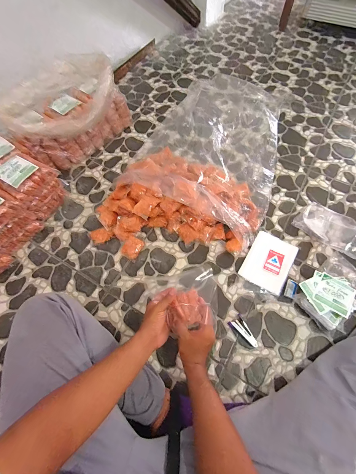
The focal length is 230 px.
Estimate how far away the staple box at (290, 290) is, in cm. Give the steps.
Edge pixels: (293, 280), (288, 298)
Physical size ≈ 5.8 cm
Apparent size = √((293 - 288)² + (298 - 280)²) = 19 px
Distance = focal length · physical size / apparent size = 230 · 5.8 / 19 = 70.2 cm
